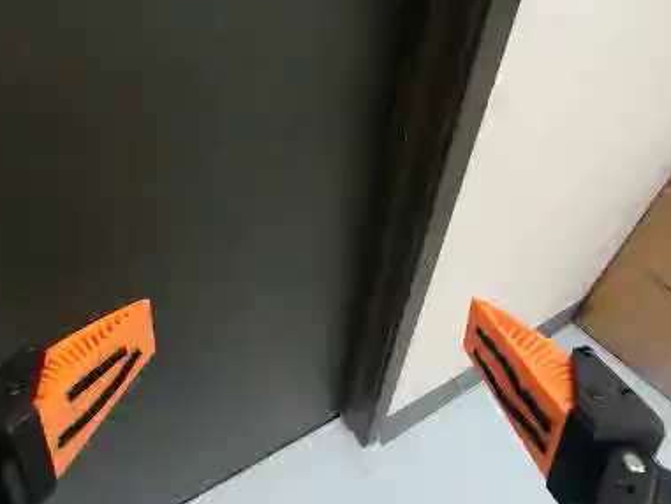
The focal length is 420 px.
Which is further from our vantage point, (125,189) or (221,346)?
(221,346)

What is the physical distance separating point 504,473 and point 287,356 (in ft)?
1.878

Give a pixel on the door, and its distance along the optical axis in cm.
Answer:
(57,127), 30.8 cm

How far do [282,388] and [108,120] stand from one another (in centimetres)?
58.2

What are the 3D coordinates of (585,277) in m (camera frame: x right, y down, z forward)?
(0.592, 0.057, 1.060)

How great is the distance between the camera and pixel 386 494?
90.5cm

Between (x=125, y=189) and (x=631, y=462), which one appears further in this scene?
(x=125, y=189)

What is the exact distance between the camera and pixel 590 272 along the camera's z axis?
1.056m

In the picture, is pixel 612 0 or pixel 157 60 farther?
pixel 612 0

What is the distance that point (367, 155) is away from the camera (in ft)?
1.686

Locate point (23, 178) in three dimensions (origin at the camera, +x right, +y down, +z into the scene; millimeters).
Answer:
(-258, -60, 321)

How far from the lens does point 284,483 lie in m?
0.897

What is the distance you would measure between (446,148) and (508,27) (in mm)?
124

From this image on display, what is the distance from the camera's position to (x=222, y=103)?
0.371 meters

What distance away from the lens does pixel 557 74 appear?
474 millimetres

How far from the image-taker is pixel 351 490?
90.2cm

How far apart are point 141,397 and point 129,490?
25.5 centimetres

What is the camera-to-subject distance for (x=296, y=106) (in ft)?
1.362
